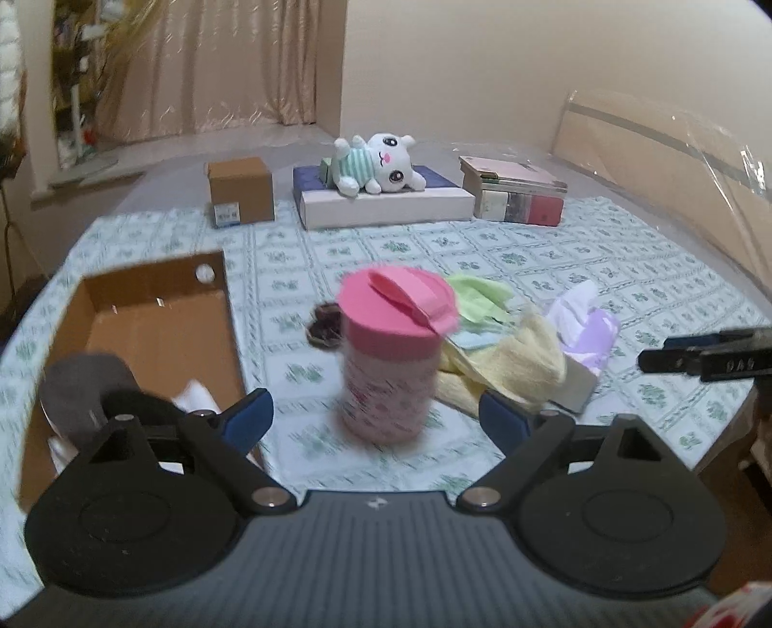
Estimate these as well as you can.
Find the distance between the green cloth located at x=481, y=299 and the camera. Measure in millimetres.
465 mm
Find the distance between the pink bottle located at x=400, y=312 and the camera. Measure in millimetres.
254 mm
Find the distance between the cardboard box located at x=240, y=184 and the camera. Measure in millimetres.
617 mm
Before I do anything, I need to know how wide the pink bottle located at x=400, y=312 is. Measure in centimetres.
7.3 cm
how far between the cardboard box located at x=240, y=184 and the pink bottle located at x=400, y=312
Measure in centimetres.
51.1 cm
